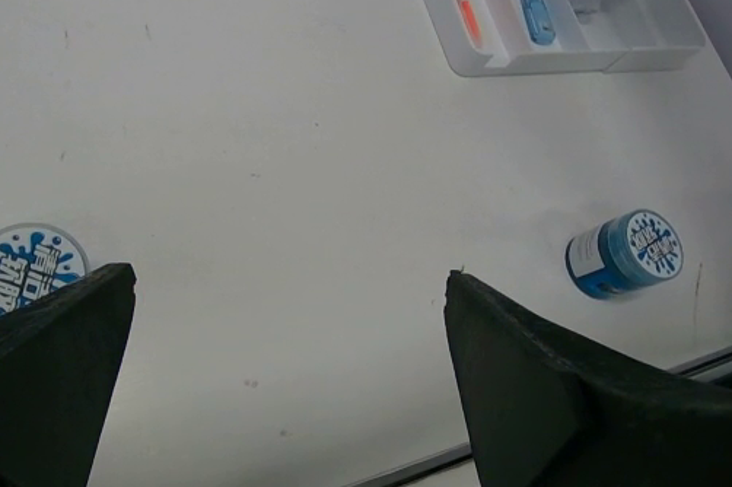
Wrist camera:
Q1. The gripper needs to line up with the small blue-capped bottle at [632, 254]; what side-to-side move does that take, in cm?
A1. Right: 27 centimeters.

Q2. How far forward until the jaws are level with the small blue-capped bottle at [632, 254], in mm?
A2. 192 millimeters.

